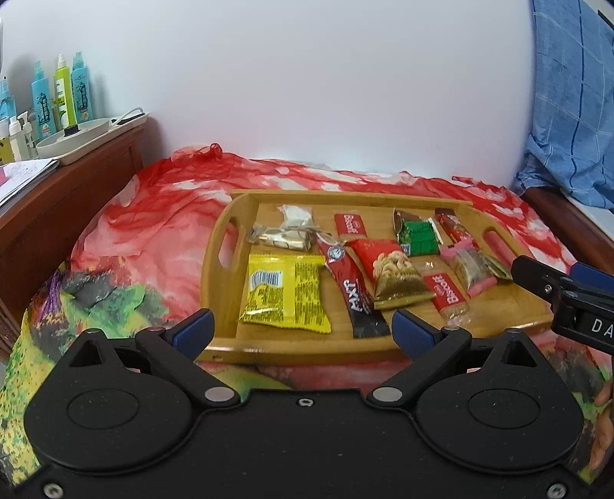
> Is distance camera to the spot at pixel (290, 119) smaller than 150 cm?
yes
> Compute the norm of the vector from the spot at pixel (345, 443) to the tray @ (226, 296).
20.8 cm
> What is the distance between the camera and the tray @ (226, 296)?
24.0 cm
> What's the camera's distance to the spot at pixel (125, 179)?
50.0 cm
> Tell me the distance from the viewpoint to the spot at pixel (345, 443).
4.6 cm
